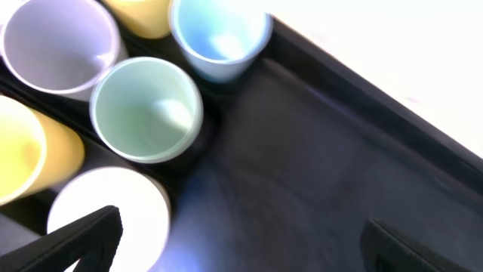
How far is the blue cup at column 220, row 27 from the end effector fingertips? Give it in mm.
The separation between the fingertips and the blue cup at column 220, row 27 measures 178 millimetres.
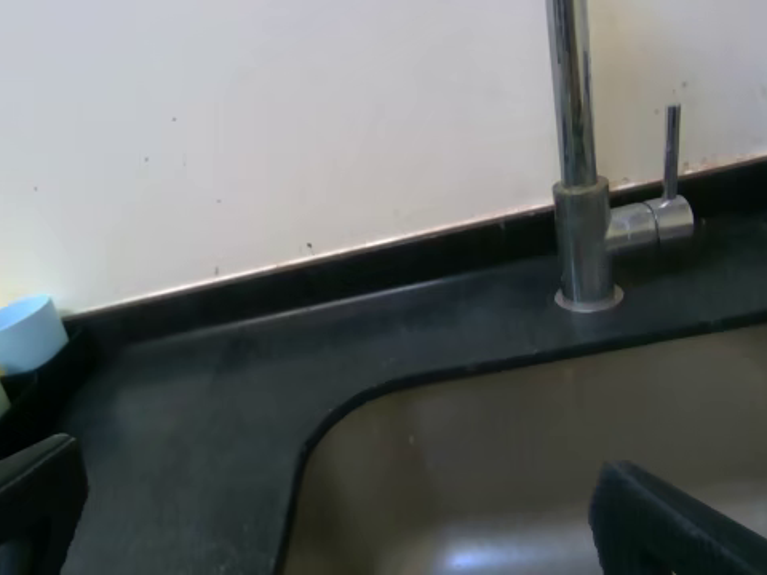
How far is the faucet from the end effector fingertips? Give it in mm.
The separation between the fingertips and the faucet measures 349 millimetres.
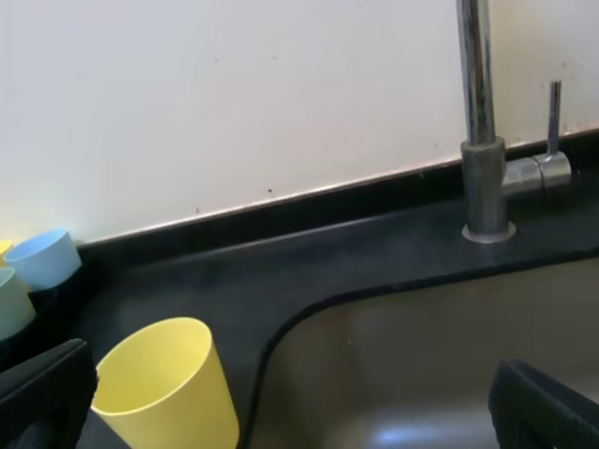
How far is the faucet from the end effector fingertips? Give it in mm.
The separation between the fingertips and the faucet measures 347 millimetres.
